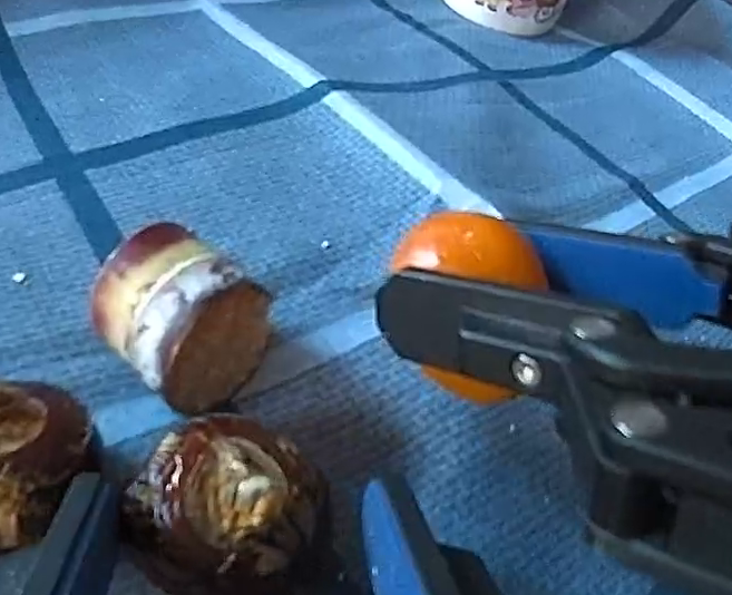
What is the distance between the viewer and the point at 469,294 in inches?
4.77

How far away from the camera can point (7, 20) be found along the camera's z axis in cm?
25.6

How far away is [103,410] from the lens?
144mm

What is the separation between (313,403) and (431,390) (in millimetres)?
30

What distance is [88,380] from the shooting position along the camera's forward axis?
149 mm

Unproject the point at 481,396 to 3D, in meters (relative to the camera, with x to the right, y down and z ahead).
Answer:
(0.024, 0.020, 0.139)

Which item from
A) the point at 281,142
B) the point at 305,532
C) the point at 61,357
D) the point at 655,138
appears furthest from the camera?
the point at 655,138

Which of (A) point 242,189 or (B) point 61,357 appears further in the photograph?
(A) point 242,189

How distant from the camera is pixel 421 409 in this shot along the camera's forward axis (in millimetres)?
164

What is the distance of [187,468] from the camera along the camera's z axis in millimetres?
115

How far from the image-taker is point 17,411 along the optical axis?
0.11 meters

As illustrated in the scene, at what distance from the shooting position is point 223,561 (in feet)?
0.36

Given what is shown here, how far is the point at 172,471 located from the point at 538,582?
0.272ft

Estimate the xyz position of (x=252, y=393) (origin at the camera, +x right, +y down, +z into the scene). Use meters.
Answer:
(-0.027, 0.023, 0.158)

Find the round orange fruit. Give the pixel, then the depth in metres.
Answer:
(468, 249), 0.137 metres

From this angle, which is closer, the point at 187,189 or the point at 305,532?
the point at 305,532

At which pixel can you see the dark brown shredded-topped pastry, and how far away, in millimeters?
(225, 524), 110 millimeters

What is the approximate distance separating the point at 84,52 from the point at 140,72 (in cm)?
3.1

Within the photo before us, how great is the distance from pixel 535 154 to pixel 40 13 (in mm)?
226
